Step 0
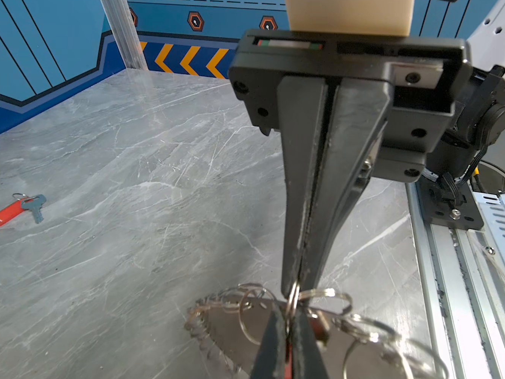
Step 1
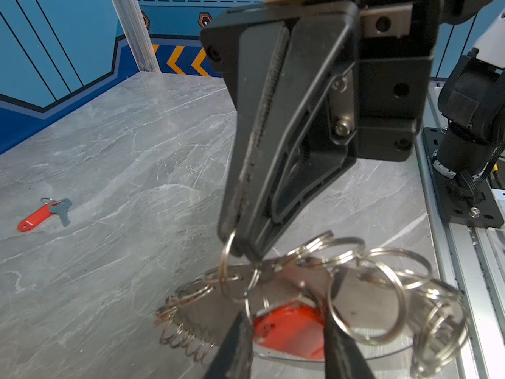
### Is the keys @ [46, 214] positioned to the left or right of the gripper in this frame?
Left

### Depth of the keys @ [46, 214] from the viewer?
343 mm

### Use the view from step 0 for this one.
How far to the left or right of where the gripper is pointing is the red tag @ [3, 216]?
355 mm to the left

